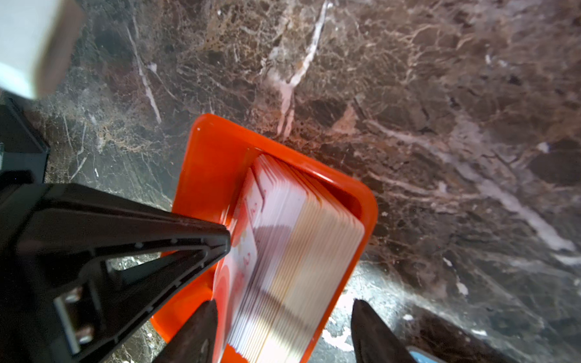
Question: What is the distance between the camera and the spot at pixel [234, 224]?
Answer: About 13.0 cm.

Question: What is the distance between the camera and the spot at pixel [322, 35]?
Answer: About 12.4 cm.

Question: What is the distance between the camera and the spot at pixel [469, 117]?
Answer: About 10.1 cm.

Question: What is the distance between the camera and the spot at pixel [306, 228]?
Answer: About 8.6 cm.

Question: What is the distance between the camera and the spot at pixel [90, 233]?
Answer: About 7.8 cm.

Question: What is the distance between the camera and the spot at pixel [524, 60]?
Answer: About 9.4 cm.

